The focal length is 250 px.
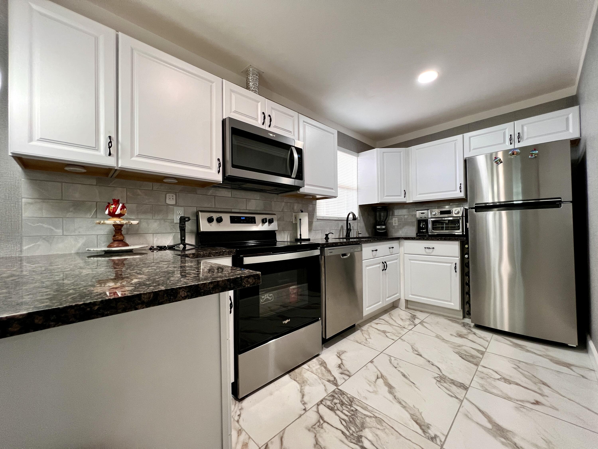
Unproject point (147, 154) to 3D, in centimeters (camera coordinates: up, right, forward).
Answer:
(41, -91, 150)

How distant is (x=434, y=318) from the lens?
2.90 metres

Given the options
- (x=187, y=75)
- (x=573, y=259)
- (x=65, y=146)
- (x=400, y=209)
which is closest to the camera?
(x=65, y=146)

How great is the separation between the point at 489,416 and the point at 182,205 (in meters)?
2.37

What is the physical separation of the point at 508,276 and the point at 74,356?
309cm

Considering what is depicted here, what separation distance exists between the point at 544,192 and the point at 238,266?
2.70 m

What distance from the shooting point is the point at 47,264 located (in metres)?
0.95

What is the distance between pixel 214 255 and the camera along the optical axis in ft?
4.91

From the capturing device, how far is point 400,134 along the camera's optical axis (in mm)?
3844

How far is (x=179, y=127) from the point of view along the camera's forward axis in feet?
5.39

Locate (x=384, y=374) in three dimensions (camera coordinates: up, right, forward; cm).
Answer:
(-108, 62, 180)

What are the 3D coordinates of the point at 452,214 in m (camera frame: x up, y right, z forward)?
(0.12, 1.87, 3.04)

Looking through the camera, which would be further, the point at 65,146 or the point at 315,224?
the point at 315,224

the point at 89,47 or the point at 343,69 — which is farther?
the point at 343,69

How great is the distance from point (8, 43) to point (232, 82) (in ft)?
4.37

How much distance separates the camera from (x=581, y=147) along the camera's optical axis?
90.4 inches

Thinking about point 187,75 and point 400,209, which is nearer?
point 187,75

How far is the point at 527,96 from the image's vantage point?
8.98 ft

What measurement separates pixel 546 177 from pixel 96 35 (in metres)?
3.45

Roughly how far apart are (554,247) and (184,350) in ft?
9.63

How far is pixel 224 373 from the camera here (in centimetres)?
69

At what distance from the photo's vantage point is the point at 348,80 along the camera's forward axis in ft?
7.94

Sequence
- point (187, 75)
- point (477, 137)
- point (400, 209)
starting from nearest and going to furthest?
point (187, 75) → point (477, 137) → point (400, 209)
